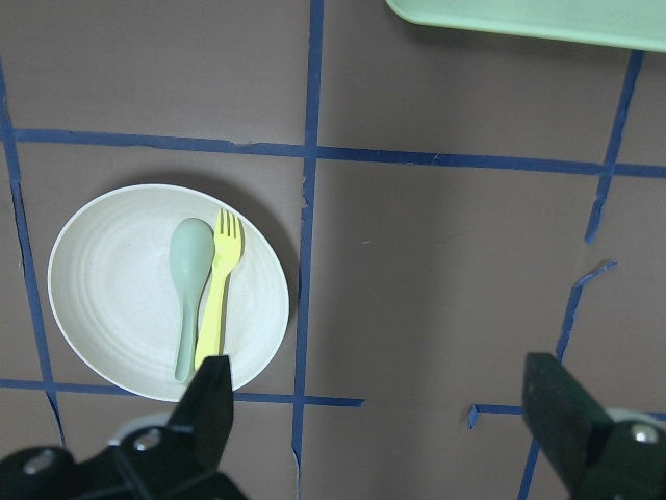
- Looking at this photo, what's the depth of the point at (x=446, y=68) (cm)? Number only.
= 36.4
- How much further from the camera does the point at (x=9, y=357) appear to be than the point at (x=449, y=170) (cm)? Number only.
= 6.4
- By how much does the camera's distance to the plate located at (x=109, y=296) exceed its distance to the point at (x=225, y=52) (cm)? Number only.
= 6.3
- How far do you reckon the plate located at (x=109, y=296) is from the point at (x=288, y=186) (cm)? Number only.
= 18.6
